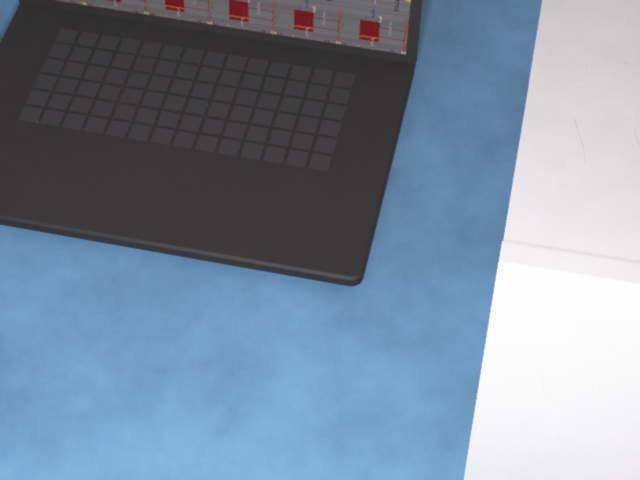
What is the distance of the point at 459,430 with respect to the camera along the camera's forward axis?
104.2cm

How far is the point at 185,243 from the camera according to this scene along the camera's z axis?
1.131 metres

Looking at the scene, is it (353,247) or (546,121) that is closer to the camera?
(546,121)

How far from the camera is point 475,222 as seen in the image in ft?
3.803

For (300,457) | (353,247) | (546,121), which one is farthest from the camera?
(353,247)

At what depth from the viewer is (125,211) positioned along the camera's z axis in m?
1.150

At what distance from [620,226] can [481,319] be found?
36.0 cm

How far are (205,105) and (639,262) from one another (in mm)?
562

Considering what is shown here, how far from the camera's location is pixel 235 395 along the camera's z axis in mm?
1060

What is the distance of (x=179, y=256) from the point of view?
113.8 cm

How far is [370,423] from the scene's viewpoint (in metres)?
1.045

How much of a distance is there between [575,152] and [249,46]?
0.536m

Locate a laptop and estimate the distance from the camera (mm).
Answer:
[207,126], 1205 mm

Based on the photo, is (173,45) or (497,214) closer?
(497,214)

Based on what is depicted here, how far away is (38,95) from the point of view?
122.6cm

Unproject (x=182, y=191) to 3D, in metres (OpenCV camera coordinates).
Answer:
(-0.110, -0.039, 1.163)

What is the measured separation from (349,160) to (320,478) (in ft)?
0.936

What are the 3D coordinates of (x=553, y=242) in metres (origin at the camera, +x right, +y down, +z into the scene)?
(0.119, 0.001, 0.743)
